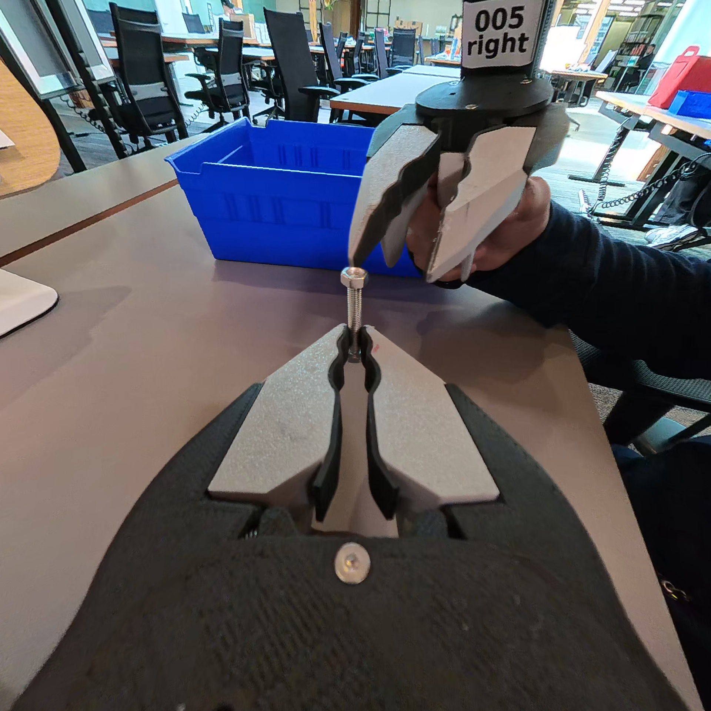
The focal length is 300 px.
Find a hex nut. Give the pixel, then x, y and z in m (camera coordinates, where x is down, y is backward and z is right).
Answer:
[354, 274], at (-0.033, -0.121, -0.001)

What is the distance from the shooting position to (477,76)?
0.18m

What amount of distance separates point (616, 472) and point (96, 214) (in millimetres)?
629

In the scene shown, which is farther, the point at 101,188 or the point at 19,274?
the point at 101,188

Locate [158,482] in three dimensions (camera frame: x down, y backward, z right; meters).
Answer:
(0.028, -0.066, -0.044)

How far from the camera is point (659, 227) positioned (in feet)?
7.06

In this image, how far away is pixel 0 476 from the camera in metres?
0.17

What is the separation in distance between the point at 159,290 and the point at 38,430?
0.16 m

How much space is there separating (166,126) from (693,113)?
3713mm

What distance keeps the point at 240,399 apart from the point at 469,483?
0.215 feet

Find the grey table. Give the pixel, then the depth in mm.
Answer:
[154, 346], 250 mm

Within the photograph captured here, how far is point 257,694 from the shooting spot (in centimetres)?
3.8

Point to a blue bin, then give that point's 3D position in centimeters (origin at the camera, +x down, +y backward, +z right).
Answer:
(277, 207), at (-14.4, -29.0, -7.6)

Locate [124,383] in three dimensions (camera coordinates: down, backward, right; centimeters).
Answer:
(2.1, -22.2, -17.2)

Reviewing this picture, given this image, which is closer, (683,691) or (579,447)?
(683,691)

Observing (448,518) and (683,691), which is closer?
(448,518)

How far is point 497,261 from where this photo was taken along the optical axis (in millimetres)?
238

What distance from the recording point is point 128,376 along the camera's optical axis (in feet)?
0.74

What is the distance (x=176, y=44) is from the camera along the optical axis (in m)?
2.74

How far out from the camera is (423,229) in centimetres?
20.5
